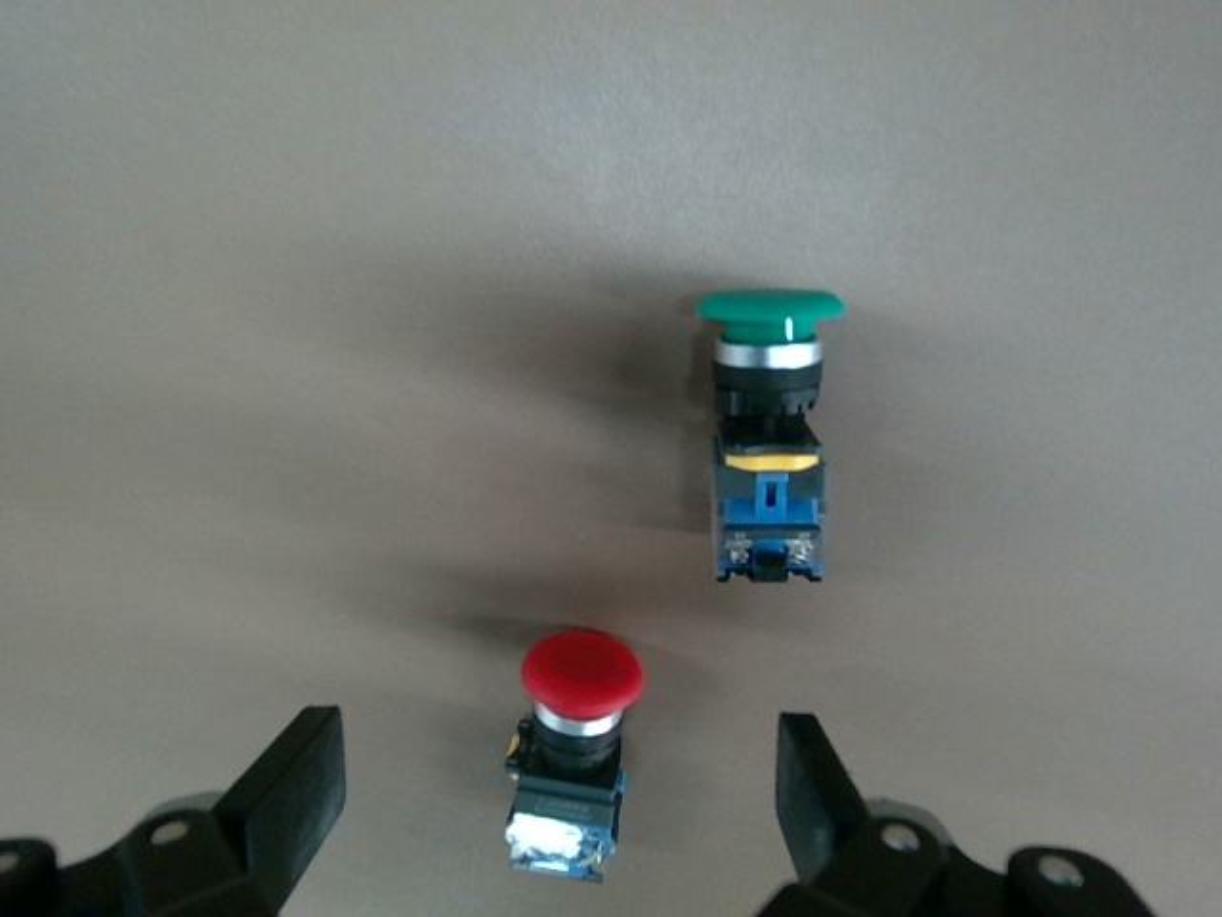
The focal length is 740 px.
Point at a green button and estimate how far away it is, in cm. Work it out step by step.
Position in the image: (768, 440)
Endpoints: (770, 289), (770, 581)
Size in the image = 581 - 289 = 292 px
True size ~ 7.9 cm
Distance = focal length * true size / size in the image = 740 * 7.9 / 292 = 20.0 cm
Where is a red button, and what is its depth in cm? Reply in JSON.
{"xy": [573, 747], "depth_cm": 23.0}
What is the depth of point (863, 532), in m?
0.234
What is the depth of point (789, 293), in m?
0.192
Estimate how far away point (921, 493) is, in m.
0.229
